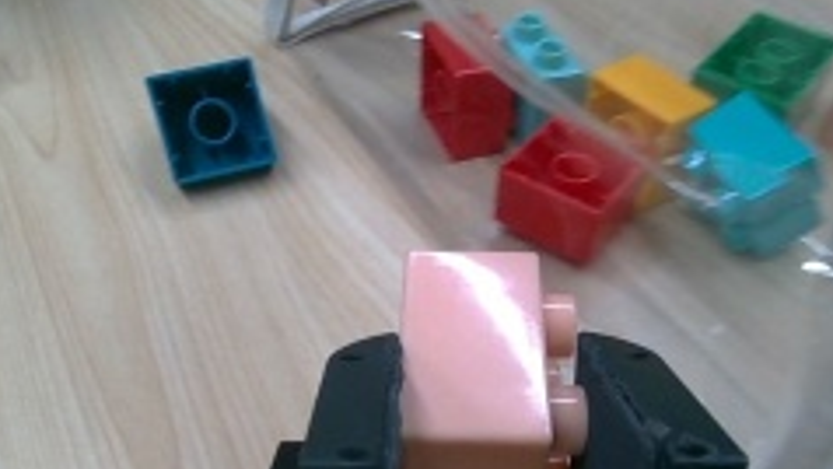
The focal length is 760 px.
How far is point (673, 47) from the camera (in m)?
0.287
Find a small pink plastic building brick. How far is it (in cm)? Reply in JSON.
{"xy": [491, 411], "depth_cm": 9.3}
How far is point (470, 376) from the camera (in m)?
0.096
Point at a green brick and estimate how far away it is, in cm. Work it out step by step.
Location: (771, 61)
Edges: (718, 47), (818, 80)
Apparent span = √((818 - 718)² + (80 - 47)²) = 105 px
Actual span ≈ 3.3 cm
Depth = focal length × actual span / apparent span = 760 × 3.3 / 105 = 23.9 cm
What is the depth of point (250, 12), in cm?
30.3
